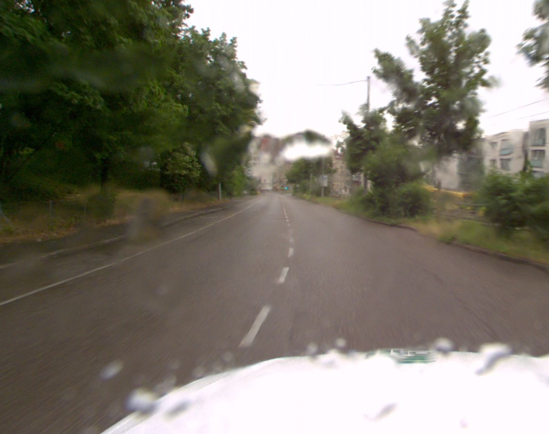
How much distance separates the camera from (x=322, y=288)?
6968 mm

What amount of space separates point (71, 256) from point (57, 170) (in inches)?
679

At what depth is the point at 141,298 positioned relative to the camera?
747 cm

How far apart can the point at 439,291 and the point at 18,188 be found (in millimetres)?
20585

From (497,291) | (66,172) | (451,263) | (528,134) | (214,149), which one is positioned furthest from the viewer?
(528,134)

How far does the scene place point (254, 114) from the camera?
40870mm

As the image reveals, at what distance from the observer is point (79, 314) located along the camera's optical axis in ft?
22.3

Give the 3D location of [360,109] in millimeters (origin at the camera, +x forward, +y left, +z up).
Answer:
(24079, -5119, 6234)

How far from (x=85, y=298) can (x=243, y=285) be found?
2.30 m

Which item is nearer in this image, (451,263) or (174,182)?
(451,263)

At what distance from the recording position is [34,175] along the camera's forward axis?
87.8 ft

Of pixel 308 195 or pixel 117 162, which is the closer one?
pixel 117 162

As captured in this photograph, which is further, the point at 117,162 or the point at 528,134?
the point at 528,134

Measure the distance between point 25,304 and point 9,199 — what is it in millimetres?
14426

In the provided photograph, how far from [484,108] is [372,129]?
11582mm

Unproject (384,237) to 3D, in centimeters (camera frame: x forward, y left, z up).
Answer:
(1365, -368, -68)

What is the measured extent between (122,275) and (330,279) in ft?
14.4

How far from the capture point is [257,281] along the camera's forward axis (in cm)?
802

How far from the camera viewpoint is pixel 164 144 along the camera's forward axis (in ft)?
67.4

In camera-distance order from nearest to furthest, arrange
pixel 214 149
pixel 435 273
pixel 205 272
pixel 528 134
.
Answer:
pixel 435 273 → pixel 205 272 → pixel 214 149 → pixel 528 134

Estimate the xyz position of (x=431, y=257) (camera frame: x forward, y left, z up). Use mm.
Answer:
(9171, -3599, -947)

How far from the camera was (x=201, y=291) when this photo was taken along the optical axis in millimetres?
7496

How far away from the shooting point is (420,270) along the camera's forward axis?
7.82 m
